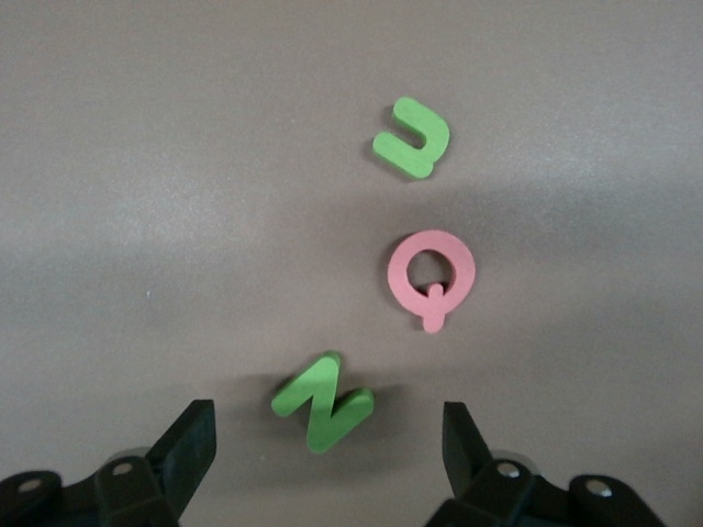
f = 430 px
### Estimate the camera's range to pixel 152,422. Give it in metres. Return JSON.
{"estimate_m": 0.176}

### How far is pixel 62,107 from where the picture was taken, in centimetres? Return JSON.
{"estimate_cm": 16.2}

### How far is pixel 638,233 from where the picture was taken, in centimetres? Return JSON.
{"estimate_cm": 16.6}

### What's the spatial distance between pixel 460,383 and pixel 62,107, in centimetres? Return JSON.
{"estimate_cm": 19.0}

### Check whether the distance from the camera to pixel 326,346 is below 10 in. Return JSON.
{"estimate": true}

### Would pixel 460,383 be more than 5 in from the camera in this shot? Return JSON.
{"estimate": true}

